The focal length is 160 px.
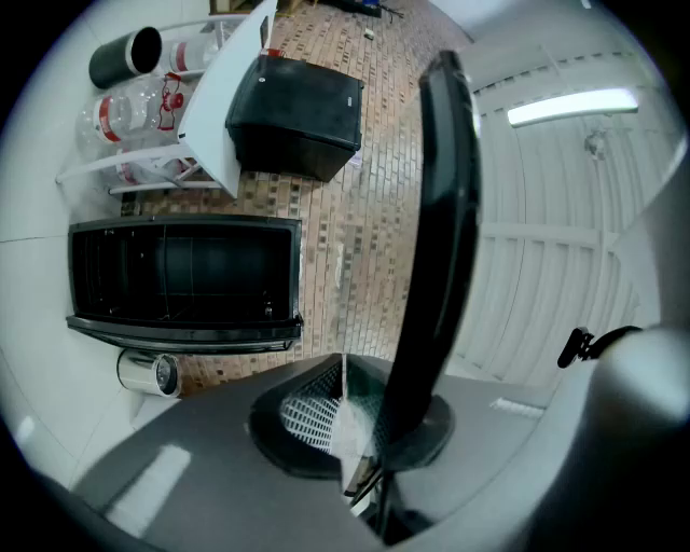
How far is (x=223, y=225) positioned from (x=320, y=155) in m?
0.472

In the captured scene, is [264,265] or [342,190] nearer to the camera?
[264,265]

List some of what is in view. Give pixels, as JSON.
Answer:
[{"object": "fridge", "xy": [183, 283]}]

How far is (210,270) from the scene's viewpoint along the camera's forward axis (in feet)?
2.140

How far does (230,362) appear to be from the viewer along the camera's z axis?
2.750 ft

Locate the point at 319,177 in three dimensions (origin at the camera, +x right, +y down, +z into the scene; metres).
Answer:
(-0.140, -0.532, 0.809)

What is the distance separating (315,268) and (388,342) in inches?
36.37

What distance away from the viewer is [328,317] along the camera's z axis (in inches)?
41.81

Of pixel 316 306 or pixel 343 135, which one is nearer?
pixel 343 135

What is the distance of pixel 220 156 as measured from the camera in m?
0.399

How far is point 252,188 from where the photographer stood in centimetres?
74.2

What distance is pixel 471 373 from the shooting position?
53.33 inches

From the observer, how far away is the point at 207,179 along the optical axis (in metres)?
0.531

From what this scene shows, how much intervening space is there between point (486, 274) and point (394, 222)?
1.265m

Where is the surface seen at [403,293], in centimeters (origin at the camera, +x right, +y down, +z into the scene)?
(48.7, 16.3, 130.3)

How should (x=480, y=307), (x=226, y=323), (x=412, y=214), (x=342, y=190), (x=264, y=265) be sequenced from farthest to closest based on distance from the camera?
(x=480, y=307), (x=412, y=214), (x=342, y=190), (x=264, y=265), (x=226, y=323)

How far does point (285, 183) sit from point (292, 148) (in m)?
0.298

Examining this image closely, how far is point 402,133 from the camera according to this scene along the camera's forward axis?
1036 mm
